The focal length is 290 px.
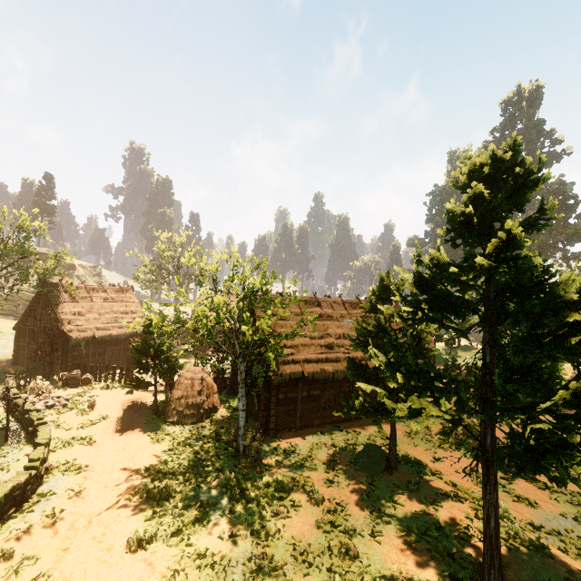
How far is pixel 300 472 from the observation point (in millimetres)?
13203

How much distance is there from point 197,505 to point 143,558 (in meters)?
2.34

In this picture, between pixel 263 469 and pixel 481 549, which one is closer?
pixel 481 549

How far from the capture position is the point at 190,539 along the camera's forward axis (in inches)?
373

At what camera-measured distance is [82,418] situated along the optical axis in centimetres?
1734

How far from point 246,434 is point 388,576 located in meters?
9.89

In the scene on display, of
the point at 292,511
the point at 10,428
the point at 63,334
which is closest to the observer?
the point at 292,511

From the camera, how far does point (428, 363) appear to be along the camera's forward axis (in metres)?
7.82

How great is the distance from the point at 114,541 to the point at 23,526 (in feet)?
11.0

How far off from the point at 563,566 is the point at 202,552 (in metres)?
10.4

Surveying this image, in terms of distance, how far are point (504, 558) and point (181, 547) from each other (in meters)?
9.63

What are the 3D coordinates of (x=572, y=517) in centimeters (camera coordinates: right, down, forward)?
(1083, 873, 1116)

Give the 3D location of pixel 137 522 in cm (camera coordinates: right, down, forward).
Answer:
(-532, 807, 1011)

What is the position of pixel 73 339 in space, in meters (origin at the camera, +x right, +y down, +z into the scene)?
(-17.90, 4.07, 23.92)

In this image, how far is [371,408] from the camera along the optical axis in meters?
12.2

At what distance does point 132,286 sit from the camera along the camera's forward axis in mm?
32938

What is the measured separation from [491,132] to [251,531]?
329 ft

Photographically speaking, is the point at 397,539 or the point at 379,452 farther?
the point at 379,452

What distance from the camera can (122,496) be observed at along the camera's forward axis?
11.6 m

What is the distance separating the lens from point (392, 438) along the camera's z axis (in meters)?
13.2

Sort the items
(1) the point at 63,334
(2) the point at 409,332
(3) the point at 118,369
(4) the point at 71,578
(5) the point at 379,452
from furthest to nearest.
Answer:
(3) the point at 118,369
(1) the point at 63,334
(5) the point at 379,452
(2) the point at 409,332
(4) the point at 71,578

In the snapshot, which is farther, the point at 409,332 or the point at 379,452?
the point at 379,452

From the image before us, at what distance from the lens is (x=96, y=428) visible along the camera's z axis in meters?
16.9
